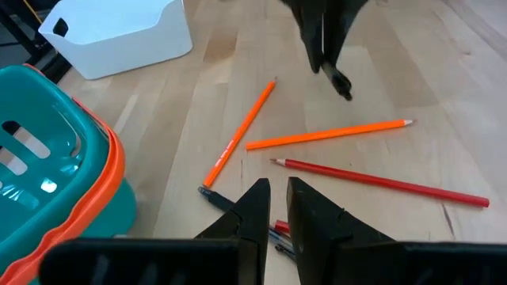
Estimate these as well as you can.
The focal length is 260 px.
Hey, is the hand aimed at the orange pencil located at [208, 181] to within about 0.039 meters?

No.

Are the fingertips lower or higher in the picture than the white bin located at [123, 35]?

In the picture, the fingertips appear lower than the white bin located at [123, 35].

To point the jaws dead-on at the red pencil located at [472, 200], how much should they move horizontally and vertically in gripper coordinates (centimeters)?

The alignment correction needed for the red pencil located at [472, 200] in the tool frame is 16 centimeters right and 5 centimeters down.

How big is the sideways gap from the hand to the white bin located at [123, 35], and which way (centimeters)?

For the white bin located at [123, 35]: 20 centimeters left.

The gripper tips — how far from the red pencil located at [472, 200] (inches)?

The gap is 7 inches.

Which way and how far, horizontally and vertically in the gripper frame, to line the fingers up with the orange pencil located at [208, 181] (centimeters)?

The sideways and vertical offset from the gripper's axis to the orange pencil located at [208, 181] is 5 centimeters left and 6 centimeters down.

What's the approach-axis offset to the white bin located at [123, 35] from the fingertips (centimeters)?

Approximately 29 centimeters.

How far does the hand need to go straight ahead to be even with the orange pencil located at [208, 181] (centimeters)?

12 centimeters more.

